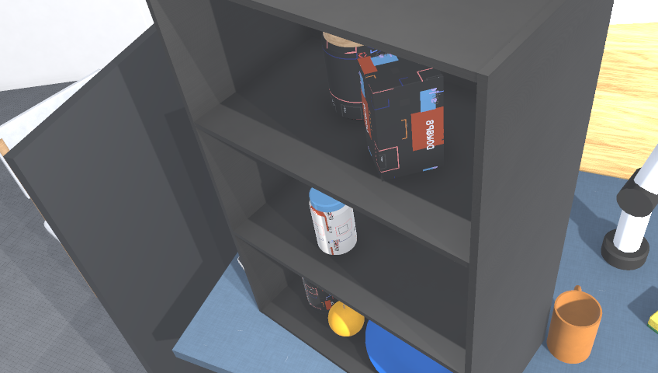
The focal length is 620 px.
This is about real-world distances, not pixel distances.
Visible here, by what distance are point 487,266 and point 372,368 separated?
0.483 meters

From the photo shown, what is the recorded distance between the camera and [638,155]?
126.3cm

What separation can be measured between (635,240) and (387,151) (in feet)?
2.129

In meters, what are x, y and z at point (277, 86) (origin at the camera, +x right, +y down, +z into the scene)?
(-0.075, -0.144, 0.890)

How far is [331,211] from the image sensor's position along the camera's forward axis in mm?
878

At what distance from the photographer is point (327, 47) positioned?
0.749m

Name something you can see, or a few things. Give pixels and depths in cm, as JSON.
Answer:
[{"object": "mug", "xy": [570, 336], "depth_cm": 97.5}, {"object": "jar", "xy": [332, 223], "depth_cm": 89.2}, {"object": "box", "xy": [402, 114], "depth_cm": 66.1}]

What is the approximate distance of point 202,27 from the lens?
80.3 centimetres

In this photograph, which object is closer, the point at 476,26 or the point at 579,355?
the point at 476,26

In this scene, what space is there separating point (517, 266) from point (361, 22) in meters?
0.369

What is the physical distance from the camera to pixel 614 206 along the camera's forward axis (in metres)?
1.253

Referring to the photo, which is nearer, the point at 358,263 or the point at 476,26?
the point at 476,26

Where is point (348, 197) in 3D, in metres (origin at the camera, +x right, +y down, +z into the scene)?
(0.022, 0.013, 0.711)

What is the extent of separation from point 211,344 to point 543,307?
0.593 meters

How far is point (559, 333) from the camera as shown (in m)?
0.989

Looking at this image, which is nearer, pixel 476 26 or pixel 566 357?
pixel 476 26

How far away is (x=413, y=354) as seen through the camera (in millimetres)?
1061

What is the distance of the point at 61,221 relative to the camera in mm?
956
